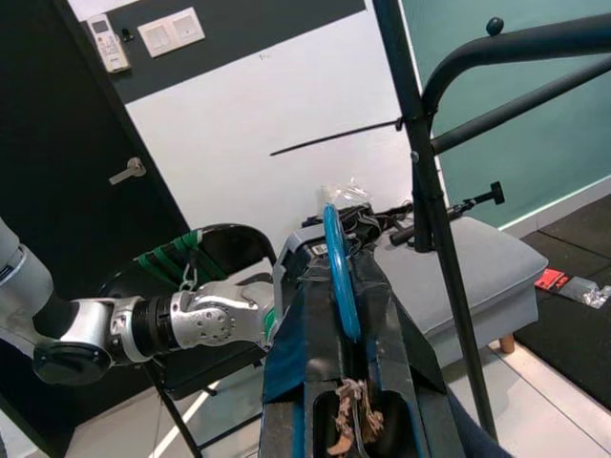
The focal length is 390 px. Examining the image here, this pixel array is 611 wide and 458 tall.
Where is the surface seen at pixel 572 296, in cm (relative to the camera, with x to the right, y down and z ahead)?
(74.5, 19.7, 106.2)

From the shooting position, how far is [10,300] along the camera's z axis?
292 millimetres

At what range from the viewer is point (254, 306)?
1.181 ft

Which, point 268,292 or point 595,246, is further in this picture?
point 595,246

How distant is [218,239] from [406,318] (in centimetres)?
81.0

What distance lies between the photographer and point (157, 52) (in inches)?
41.18

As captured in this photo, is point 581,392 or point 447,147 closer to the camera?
point 447,147

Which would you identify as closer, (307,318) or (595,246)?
(307,318)

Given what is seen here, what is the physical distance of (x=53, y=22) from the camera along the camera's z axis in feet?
3.47

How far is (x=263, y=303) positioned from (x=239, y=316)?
0.03 m

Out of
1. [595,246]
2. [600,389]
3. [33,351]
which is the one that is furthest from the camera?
[595,246]

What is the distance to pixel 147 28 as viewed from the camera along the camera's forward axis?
3.369ft

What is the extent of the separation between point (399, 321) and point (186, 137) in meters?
1.15

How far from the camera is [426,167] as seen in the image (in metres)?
0.34

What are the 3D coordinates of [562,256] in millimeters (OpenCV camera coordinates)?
(810, 96, 1197)

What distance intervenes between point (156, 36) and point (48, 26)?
316mm

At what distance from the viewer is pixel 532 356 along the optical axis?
98.1 cm

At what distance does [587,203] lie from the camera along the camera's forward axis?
134.8 centimetres

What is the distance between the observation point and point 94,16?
1000 mm

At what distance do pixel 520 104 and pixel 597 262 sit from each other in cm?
104.2

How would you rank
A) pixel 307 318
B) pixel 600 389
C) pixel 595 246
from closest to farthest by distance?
1. pixel 307 318
2. pixel 600 389
3. pixel 595 246

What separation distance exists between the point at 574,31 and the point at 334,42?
1018mm

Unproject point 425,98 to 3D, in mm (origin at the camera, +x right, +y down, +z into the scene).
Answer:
(99, -106, 317)
